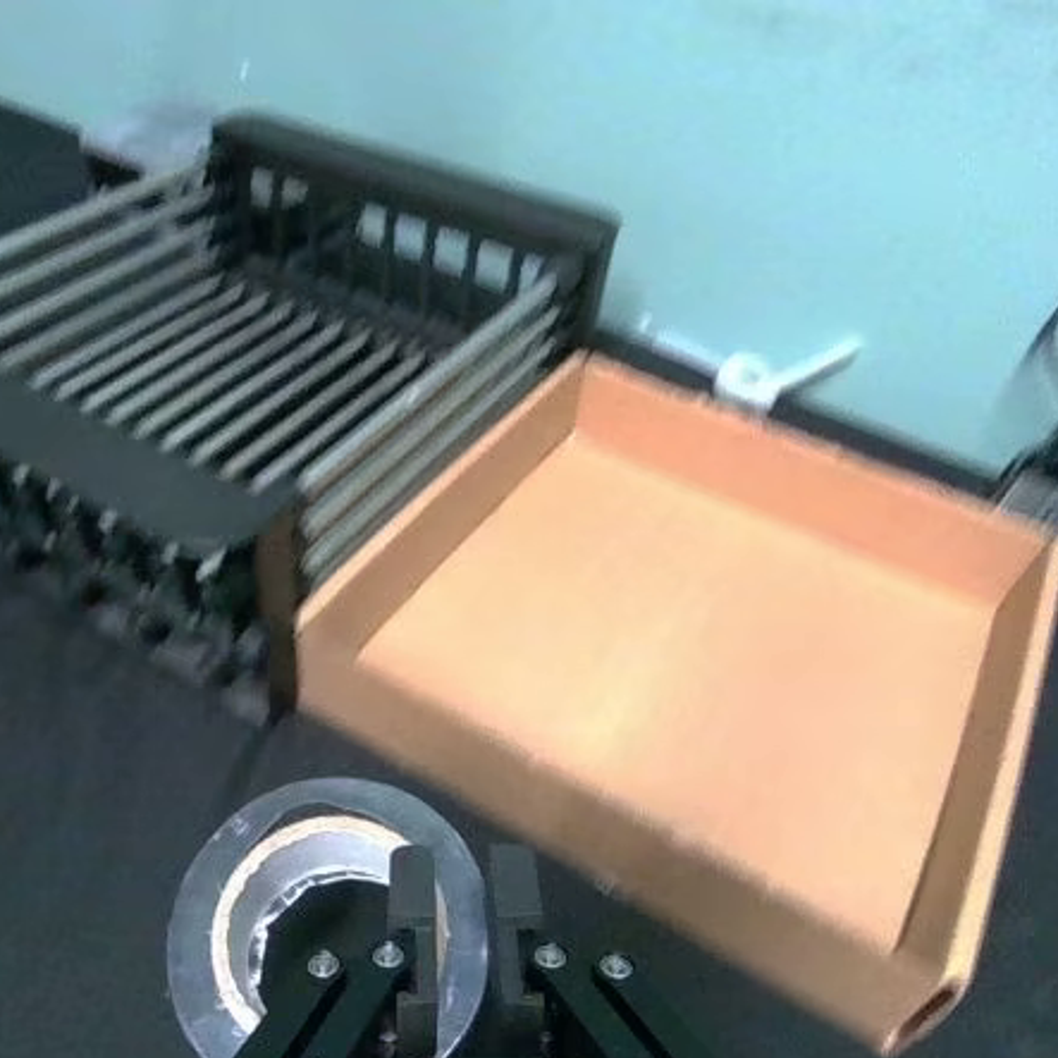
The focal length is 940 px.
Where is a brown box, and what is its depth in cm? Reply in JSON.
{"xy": [727, 657], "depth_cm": 33.8}
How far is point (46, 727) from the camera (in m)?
0.301
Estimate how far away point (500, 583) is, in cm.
36.0
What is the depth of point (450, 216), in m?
0.416
